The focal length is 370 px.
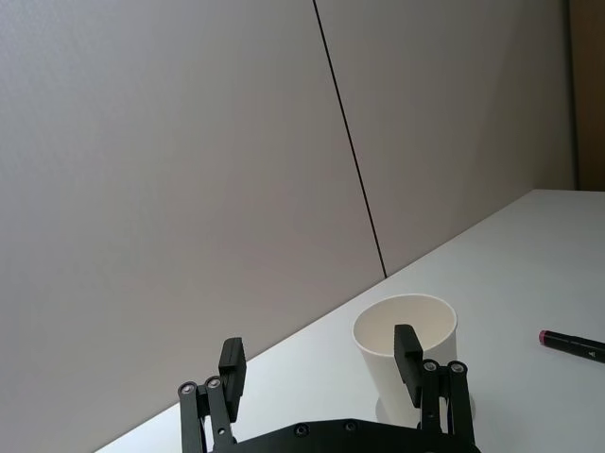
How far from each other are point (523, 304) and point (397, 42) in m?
0.438

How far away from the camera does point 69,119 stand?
39.2cm

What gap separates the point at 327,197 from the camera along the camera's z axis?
58.8 cm

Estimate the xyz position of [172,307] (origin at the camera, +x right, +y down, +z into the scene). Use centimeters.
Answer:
(-17.0, 10.4, 48.8)

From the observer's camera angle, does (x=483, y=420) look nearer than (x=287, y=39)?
Yes

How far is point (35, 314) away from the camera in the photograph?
0.406 metres

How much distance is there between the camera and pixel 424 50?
0.631 m

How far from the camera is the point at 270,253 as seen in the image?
55.2cm

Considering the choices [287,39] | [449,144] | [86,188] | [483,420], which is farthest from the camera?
[449,144]

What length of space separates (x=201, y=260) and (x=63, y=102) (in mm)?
238

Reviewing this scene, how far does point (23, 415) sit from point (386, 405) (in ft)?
1.325

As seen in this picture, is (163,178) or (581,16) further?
(581,16)

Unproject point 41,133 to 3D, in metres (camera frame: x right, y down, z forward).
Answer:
(-0.270, -0.098, 0.381)

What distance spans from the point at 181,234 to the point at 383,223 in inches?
13.76

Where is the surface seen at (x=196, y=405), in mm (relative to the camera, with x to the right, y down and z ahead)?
(-43, 73, 152)

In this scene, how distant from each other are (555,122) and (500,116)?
21.2 cm

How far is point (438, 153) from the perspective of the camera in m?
0.693

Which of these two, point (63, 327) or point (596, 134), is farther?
point (596, 134)

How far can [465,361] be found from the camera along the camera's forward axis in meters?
0.403

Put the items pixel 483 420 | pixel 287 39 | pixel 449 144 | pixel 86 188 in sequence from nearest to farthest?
1. pixel 483 420
2. pixel 86 188
3. pixel 287 39
4. pixel 449 144

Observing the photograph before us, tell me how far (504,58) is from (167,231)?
0.710m

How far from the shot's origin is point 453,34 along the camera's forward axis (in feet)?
2.140

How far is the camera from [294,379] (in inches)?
18.48
